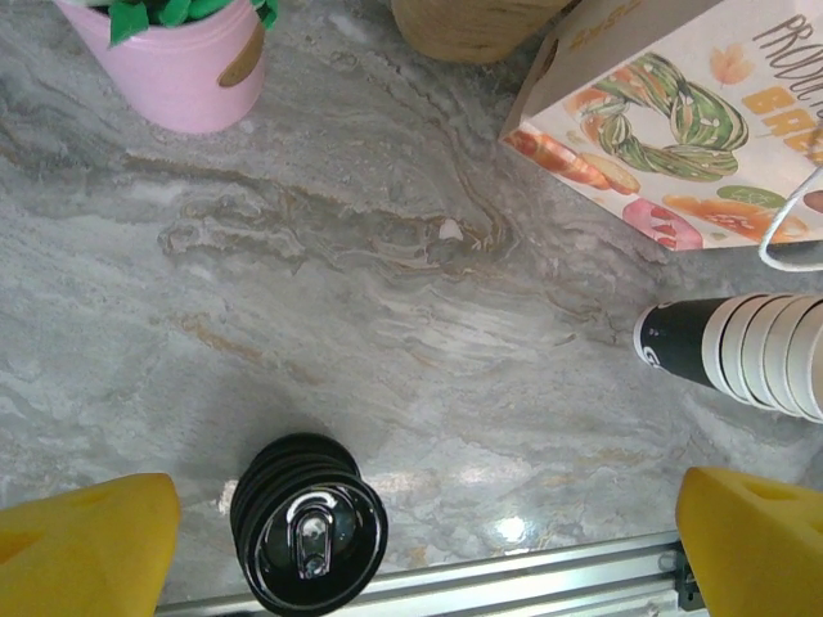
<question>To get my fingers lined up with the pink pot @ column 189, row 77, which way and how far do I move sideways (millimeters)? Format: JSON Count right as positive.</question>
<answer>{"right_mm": -130}</answer>
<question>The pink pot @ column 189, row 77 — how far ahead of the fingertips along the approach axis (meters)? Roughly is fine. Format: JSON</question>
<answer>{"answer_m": 0.23}</answer>
